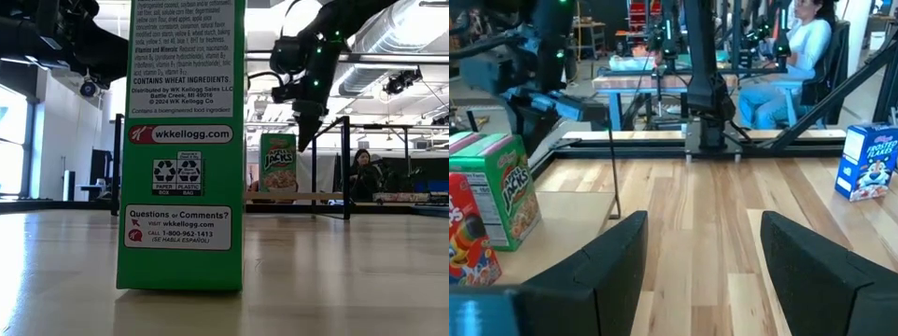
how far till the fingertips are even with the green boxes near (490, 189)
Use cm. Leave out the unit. 19.7
